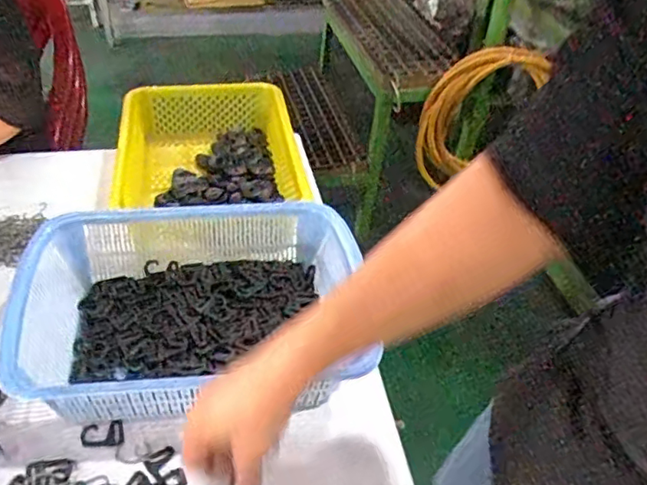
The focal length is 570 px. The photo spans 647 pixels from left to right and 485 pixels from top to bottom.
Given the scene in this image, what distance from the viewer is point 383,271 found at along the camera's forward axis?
15.22 inches

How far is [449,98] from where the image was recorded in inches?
56.58

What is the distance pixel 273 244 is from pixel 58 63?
68.7 cm

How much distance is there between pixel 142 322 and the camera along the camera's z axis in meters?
0.640

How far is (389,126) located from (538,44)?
0.396 meters

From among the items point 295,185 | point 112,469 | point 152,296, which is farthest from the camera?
point 295,185

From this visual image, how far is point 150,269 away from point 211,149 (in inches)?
12.62

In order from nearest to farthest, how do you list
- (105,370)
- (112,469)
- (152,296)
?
(112,469), (105,370), (152,296)

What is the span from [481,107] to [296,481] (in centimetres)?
122.8

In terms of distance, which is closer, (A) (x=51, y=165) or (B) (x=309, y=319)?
(B) (x=309, y=319)

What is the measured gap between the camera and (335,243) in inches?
26.90

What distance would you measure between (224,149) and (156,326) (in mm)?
383

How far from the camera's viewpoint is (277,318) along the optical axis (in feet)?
2.134

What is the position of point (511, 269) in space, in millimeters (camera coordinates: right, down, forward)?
(119, 17, 385)

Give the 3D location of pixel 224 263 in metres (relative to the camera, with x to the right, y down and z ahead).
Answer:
(-0.125, 0.027, 0.713)

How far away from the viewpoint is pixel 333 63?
1742 millimetres

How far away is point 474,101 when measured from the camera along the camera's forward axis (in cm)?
150.9

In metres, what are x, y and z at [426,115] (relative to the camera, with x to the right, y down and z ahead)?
(0.247, -0.310, 1.454)

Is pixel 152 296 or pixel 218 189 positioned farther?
pixel 218 189

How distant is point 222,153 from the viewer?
0.926 meters

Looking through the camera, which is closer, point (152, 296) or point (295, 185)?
point (152, 296)

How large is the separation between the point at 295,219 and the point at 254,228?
0.169 ft

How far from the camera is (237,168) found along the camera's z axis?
89.5 cm
